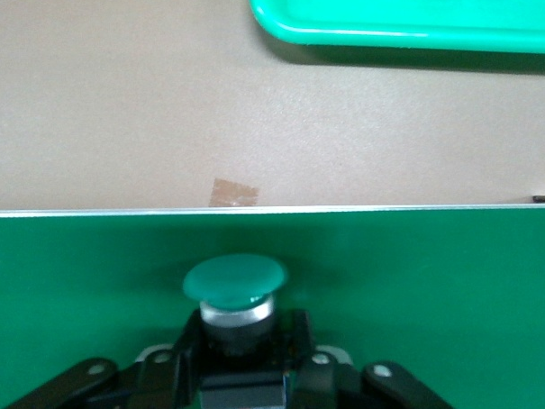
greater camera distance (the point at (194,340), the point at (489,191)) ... The point at (489,191)
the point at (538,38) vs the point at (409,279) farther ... The point at (538,38)
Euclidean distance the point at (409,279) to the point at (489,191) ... 109 millimeters
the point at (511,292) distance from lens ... 151 millimeters
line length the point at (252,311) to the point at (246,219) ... 41 millimeters
